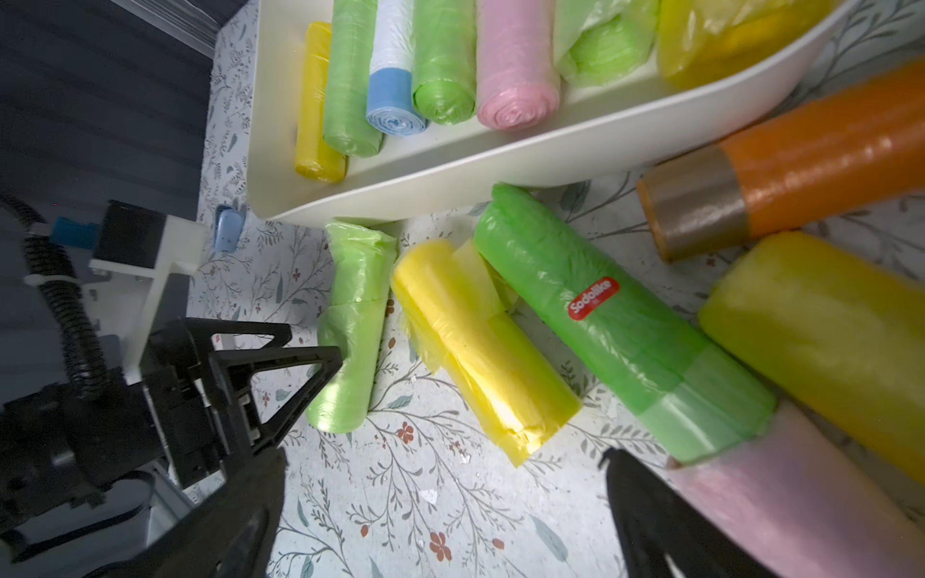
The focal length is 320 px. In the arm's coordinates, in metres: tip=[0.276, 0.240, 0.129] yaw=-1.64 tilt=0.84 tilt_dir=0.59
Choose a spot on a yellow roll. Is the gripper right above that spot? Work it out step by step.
Yellow roll: pixel (464, 334)
Spot straight below the gripper: (537, 419)
Error right in the picture ≈ -0.038 m
Error up in the picture ≈ 0.037 m
Picture right, in the arm's axes = (cos(yaw), sin(yaw)) = (cos(-1.64), sin(-1.64)) = (-0.069, -0.998)
Picture up, in the arm's axes = (-sin(yaw), cos(yaw)) = (0.998, -0.069)
Move = error right × picture right + error up × picture up = -0.038 × (-0.069, -0.998) + 0.037 × (0.998, -0.069) = (0.040, 0.035) m
New position = tip + move = (0.276, 0.240) + (0.040, 0.035) = (0.316, 0.275) m
Length of the move = √(0.040² + 0.035²) = 0.053 m
Lined up (within 0.02 m)? 0.053 ≥ 0.02, so no
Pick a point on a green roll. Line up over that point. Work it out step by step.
Green roll: pixel (705, 406)
Spot straight below the gripper: (537, 419)
Error right in the picture ≈ 0.065 m
Error up in the picture ≈ 0.013 m
Picture right, in the arm's axes = (cos(yaw), sin(yaw)) = (cos(-1.64), sin(-1.64)) = (-0.069, -0.998)
Picture up, in the arm's axes = (-sin(yaw), cos(yaw)) = (0.998, -0.069)
Move = error right × picture right + error up × picture up = 0.065 × (-0.069, -0.998) + 0.013 × (0.998, -0.069) = (0.008, -0.066) m
New position = tip + move = (0.276, 0.240) + (0.008, -0.066) = (0.284, 0.174) m
Length of the move = √(0.008² + (-0.066)²) = 0.066 m
Lined up already (within 0.02 m)? 0.066 ≥ 0.02, so no
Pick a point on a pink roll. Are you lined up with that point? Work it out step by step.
Pink roll: pixel (518, 77)
Spot straight below the gripper: (537, 419)
Error right in the picture ≈ -0.002 m
Error up in the picture ≈ 0.166 m
Picture right, in the arm's axes = (cos(yaw), sin(yaw)) = (cos(-1.64), sin(-1.64)) = (-0.069, -0.998)
Picture up, in the arm's axes = (-sin(yaw), cos(yaw)) = (0.998, -0.069)
Move = error right × picture right + error up × picture up = -0.002 × (-0.069, -0.998) + 0.166 × (0.998, -0.069) = (0.166, -0.009) m
New position = tip + move = (0.276, 0.240) + (0.166, -0.009) = (0.442, 0.231) m
Length of the move = √(0.166² + (-0.009)²) = 0.166 m
Lined up (within 0.02 m)? 0.166 ≥ 0.02, so no
